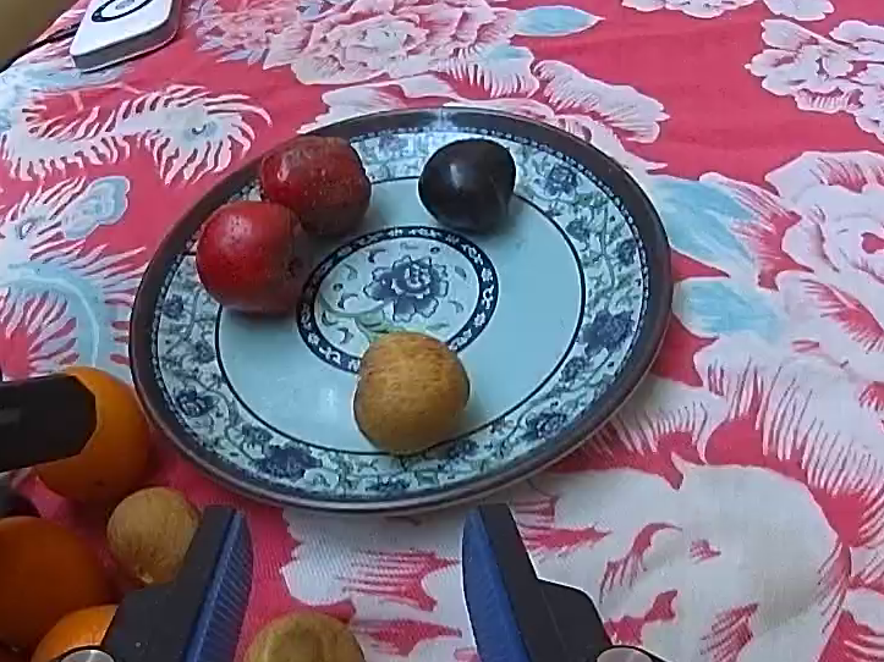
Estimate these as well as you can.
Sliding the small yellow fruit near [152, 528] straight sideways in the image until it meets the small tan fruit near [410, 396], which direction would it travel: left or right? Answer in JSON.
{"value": "right"}

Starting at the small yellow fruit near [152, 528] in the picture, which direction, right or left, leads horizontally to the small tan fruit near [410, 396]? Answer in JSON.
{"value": "right"}

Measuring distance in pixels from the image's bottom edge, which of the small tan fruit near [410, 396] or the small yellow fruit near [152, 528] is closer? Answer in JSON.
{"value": "the small yellow fruit"}

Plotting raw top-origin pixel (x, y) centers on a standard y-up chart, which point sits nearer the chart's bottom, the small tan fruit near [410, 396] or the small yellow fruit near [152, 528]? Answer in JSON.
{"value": "the small tan fruit"}

